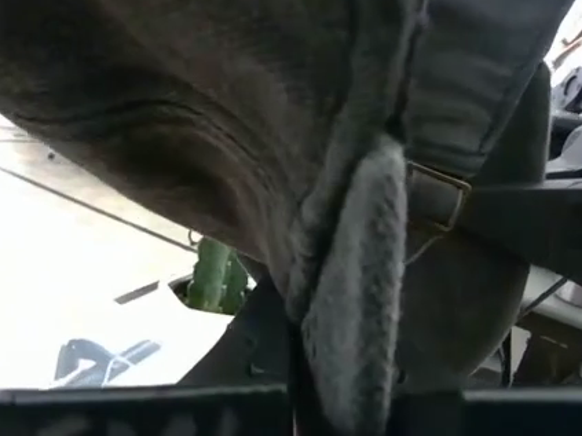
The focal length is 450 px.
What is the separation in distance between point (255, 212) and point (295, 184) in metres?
0.018

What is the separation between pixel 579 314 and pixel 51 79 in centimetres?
91.0

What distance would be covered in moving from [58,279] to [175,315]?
2373mm

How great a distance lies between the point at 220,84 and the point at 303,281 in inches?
1.49

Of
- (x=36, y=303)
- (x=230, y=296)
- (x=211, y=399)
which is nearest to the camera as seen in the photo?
(x=211, y=399)

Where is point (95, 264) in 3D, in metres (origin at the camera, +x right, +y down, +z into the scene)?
(-1.264, 0.302, 2.797)

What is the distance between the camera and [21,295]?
2.246 m

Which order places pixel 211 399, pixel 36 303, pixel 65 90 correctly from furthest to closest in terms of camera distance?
1. pixel 36 303
2. pixel 65 90
3. pixel 211 399

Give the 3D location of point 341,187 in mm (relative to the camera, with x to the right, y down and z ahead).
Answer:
(7, -4, 65)

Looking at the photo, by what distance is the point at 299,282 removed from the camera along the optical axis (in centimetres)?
7.6

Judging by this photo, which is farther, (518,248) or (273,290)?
(518,248)

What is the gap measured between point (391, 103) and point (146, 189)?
2.32 inches

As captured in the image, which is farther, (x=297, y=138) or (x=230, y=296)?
(x=230, y=296)

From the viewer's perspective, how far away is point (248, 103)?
0.078 m

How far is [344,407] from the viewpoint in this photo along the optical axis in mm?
64

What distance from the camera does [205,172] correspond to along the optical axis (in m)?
0.095

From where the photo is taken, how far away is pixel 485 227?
0.497 feet

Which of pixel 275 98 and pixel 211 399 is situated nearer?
pixel 211 399

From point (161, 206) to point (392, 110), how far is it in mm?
59

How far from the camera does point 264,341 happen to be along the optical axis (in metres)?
0.071

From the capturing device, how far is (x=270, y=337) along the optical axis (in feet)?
0.237

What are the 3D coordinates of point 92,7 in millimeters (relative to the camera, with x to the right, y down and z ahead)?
(-37, -40, 81)

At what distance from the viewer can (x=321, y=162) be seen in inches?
2.77
